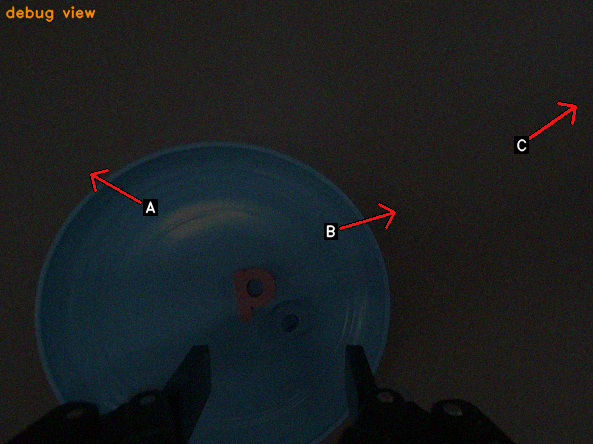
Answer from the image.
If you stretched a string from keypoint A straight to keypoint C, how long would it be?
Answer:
32.7 centimeters.
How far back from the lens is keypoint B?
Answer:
24.0 centimeters.
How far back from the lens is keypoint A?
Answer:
21.1 centimeters.
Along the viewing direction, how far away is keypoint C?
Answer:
25.4 centimeters.
